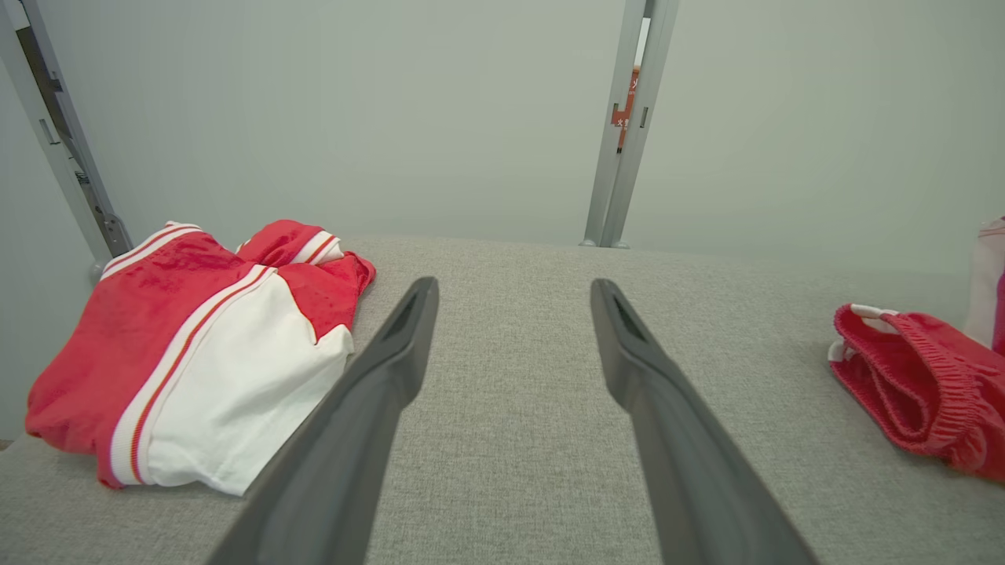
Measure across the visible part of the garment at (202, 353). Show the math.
Actual size ≈ 22.1 cm
Edge pixels: (122, 486), (284, 220)
Size in pixels = √((284 − 122)² + (486 − 220)²) = 311 px
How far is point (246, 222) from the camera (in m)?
0.77
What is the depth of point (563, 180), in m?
0.72
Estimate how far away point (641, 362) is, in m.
0.08
